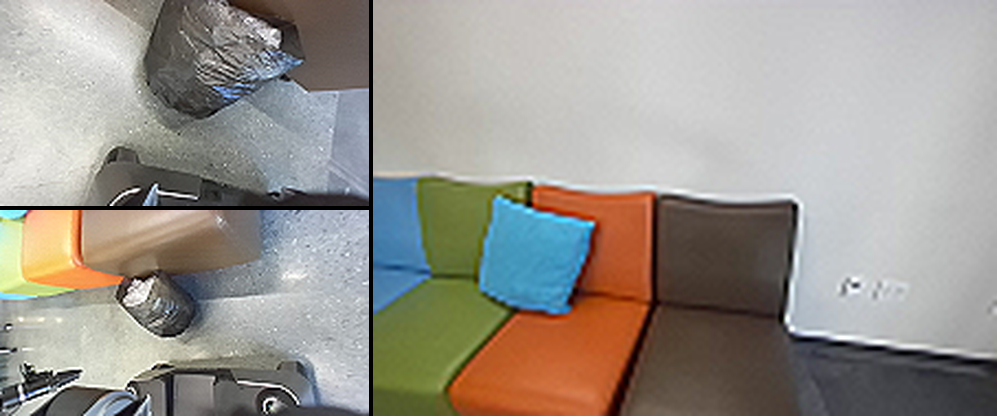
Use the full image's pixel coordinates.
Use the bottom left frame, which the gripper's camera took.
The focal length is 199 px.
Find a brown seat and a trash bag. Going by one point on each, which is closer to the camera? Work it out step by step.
Brown seat: at (170, 237), depth: about 53.5 cm
Trash bag: at (167, 314), depth: about 78.6 cm
Depths: 53.5 < 78.6
Closer to the camera: brown seat
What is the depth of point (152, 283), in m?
0.750
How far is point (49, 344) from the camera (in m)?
1.905
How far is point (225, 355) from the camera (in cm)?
86.6
